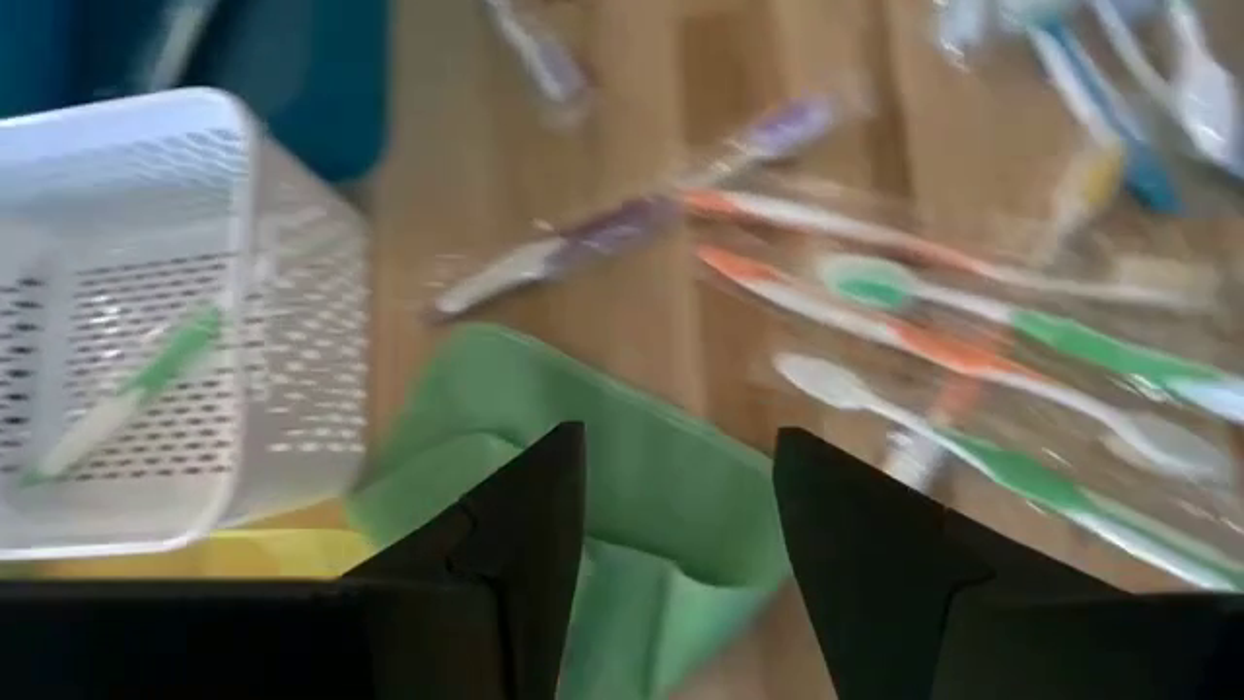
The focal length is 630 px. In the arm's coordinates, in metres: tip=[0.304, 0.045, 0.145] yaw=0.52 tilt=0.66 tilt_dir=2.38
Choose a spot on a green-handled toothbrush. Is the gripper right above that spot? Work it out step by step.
Green-handled toothbrush: at (862, 279)
Where the gripper would land: (731, 501)
Error right in the image ~ 0.051 m
Error up in the image ~ 0.078 m
Image right, in the arm's axes = (cos(yaw), sin(yaw)) = (cos(0.52), sin(0.52)) = (0.868, 0.497)
Image up, in the arm's axes = (-sin(yaw), cos(yaw)) = (-0.497, 0.868)
Move = error right * image right + error up * image up = 0.051 * (0.868, 0.497) + 0.078 * (-0.497, 0.868) = (0.006, 0.093) m
Target = tip + move = (0.304, 0.045) + (0.006, 0.093) = (0.310, 0.138) m
Length of the move = sqrt(0.006**2 + 0.093**2) = 0.093 m
Lined up (within 0.02 m)? 0.093 >= 0.02, so no
